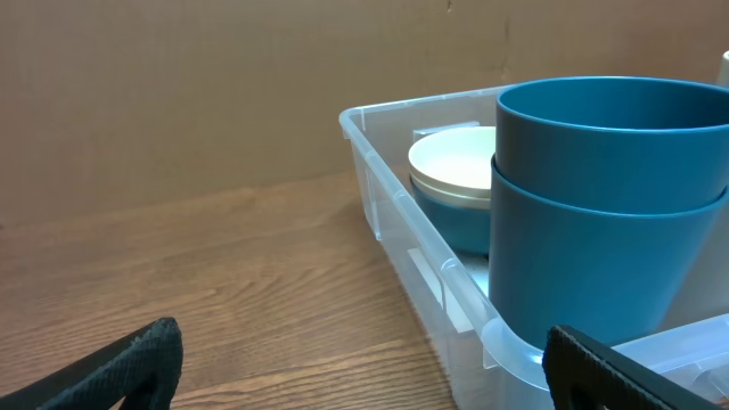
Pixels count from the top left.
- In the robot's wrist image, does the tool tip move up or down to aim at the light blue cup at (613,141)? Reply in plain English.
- I'd say up.
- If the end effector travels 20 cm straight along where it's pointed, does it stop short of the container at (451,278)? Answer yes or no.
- no
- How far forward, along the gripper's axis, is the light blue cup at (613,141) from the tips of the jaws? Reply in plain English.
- 6.1 cm forward.
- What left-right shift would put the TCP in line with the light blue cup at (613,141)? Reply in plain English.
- 9.1 cm right.
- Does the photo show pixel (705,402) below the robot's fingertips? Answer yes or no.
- Yes.
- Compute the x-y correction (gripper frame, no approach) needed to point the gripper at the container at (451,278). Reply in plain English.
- It's 4.3 cm right and 3.9 cm down in the gripper's frame.
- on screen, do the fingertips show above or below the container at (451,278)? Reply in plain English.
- In the image, the fingertips are below the container at (451,278).
